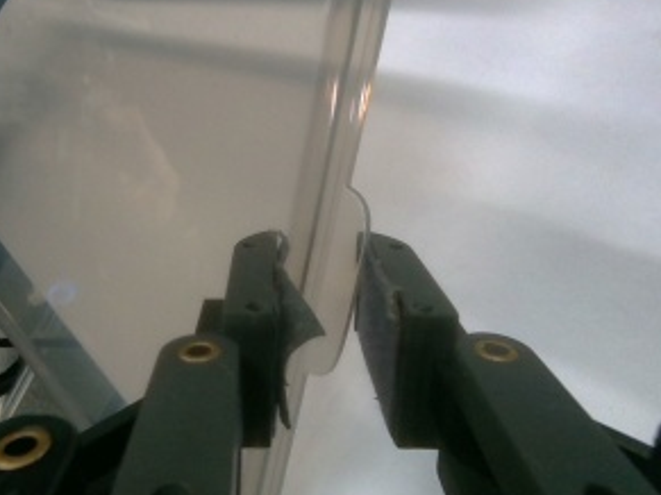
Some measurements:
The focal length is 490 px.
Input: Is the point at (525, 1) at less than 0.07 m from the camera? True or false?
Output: False.
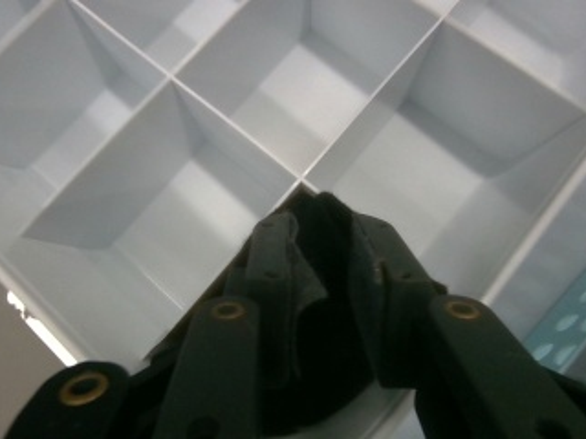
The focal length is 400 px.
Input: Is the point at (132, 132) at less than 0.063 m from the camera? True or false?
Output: False.
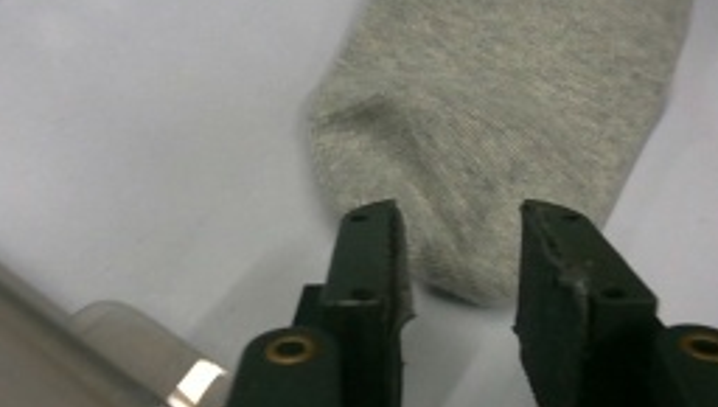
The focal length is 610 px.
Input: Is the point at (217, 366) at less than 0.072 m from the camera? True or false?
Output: False.
